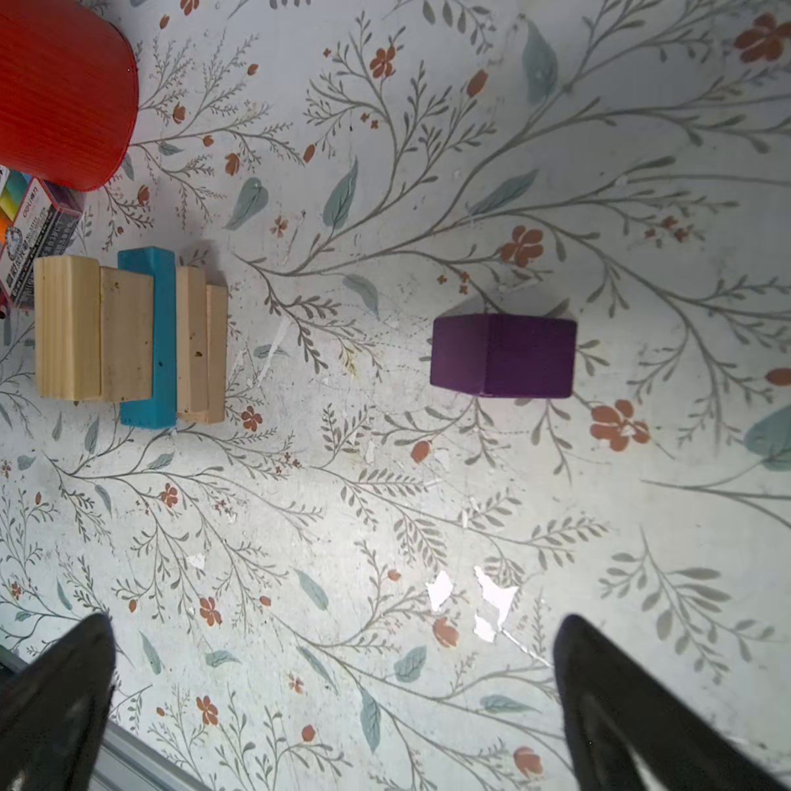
Operator: From the gripper, is the purple block located at <500, 355> toward the right or left edge of the image? Answer in JSON.
Robot: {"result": "right"}
Operator: Is the blue block located at <153, 413> to the right of the fingers? Answer in JSON.
Robot: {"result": false}
